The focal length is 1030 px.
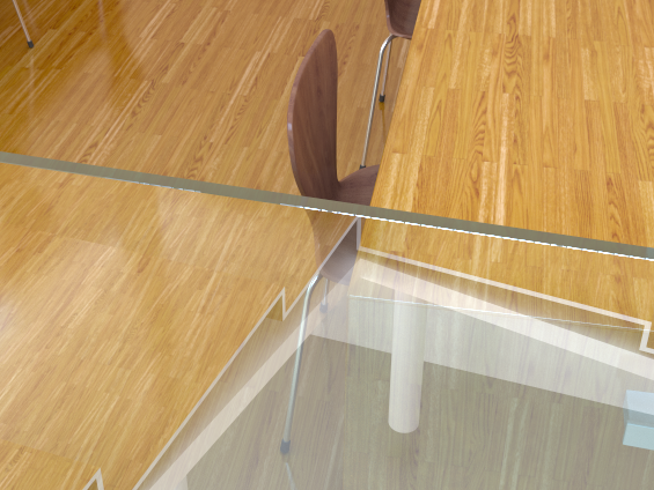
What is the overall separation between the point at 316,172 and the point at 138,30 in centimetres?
189

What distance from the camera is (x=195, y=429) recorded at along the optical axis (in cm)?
154

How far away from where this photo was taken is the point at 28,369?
5.11 ft

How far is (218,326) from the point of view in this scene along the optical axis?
1.40 metres

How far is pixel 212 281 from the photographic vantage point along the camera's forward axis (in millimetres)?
1357

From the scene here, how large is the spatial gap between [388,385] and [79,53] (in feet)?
7.47

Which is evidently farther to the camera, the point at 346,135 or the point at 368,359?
the point at 346,135

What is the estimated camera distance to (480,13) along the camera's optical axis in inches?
83.4

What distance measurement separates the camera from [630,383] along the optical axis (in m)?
1.28

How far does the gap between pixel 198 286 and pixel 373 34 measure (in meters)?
2.24

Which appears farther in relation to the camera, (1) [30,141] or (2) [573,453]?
(1) [30,141]

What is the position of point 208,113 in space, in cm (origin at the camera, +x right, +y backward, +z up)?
(-35, -300, 39)

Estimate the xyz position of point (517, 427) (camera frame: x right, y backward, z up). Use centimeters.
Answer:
(25, -137, -24)

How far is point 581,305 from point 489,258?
12cm

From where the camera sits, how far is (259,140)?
287 centimetres

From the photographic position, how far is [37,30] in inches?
136

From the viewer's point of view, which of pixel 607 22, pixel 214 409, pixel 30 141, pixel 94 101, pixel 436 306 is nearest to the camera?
pixel 436 306

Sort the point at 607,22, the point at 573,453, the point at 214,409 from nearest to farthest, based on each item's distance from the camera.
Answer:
the point at 573,453 → the point at 214,409 → the point at 607,22

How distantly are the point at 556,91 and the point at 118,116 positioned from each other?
1537mm

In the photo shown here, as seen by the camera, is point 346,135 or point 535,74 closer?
point 535,74

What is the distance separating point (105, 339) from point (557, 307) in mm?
639

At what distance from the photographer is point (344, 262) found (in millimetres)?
1283

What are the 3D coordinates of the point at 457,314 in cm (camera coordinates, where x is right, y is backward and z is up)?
(16, -128, -9)
